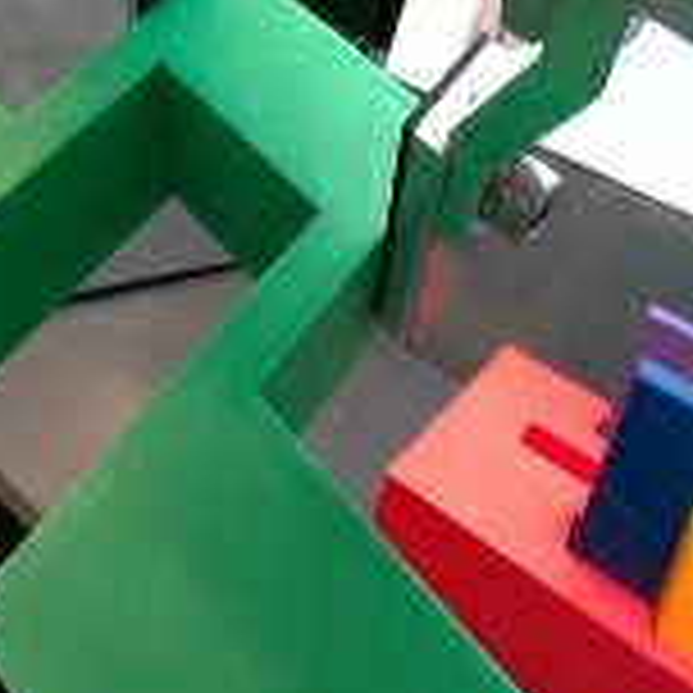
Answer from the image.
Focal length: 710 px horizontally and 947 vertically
So how far away from us is the surface at (421, 47) in this picture?
approximately 65 cm
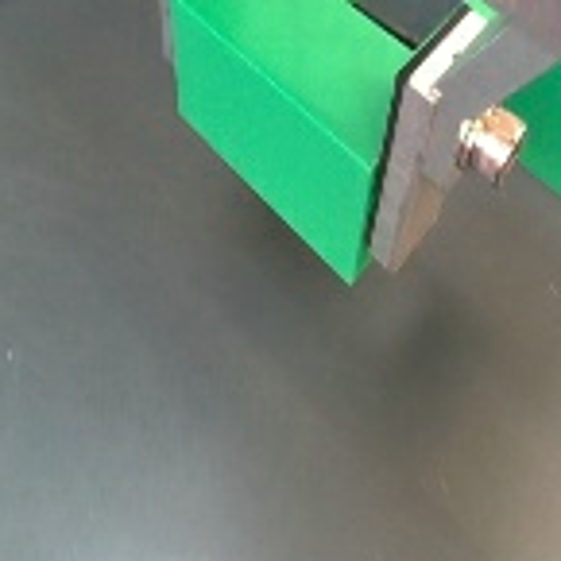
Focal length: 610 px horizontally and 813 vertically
So how far away from us is the surface at (110, 152) in this picture?
approximately 24 cm
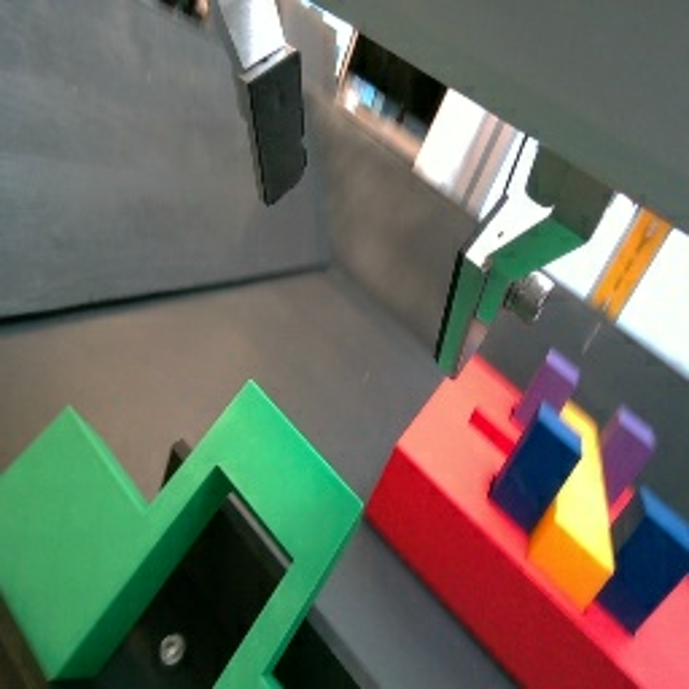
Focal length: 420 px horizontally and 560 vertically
So how far away from us is the surface at (267, 450) in this picture?
approximately 16 cm
